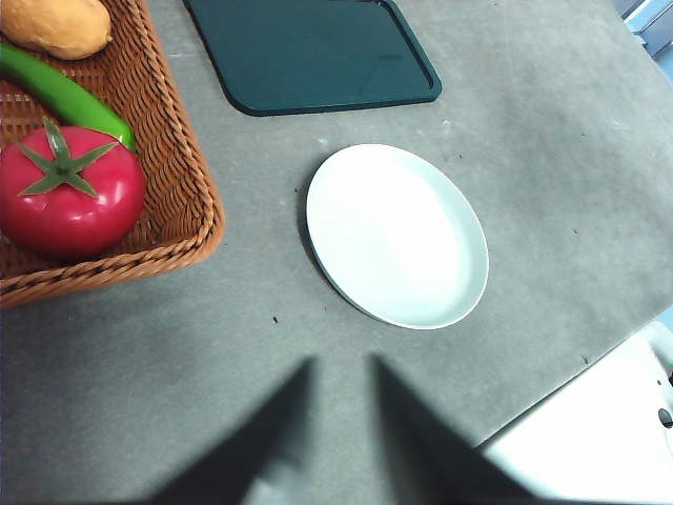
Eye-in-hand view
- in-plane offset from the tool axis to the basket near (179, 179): left by 112 mm, up by 4 mm
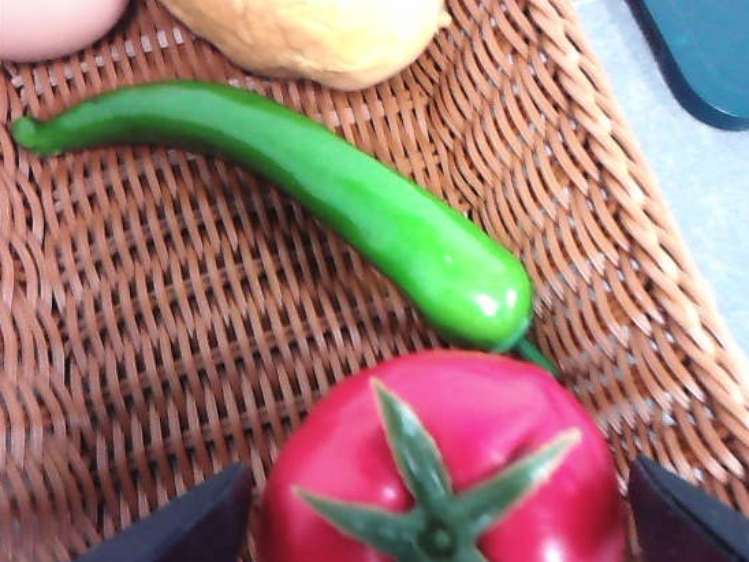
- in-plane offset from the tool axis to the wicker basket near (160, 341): left by 86 mm, up by 2 mm
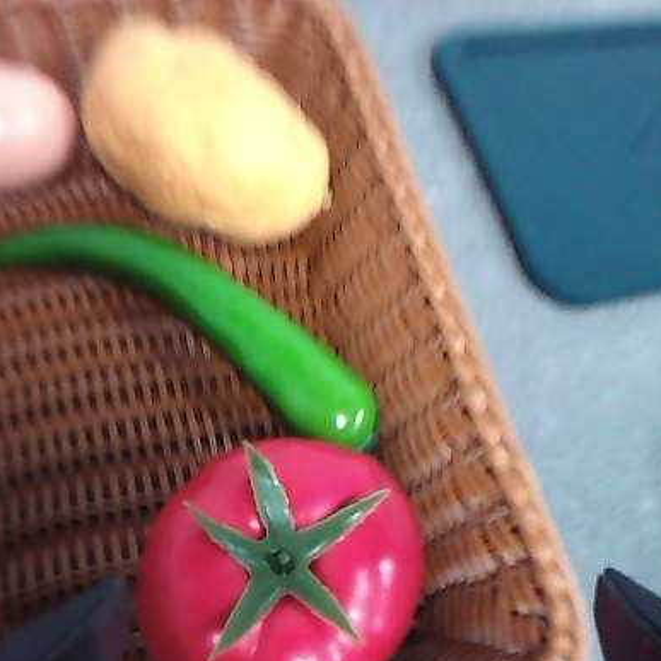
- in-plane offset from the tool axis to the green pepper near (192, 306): left by 61 mm, up by 10 mm
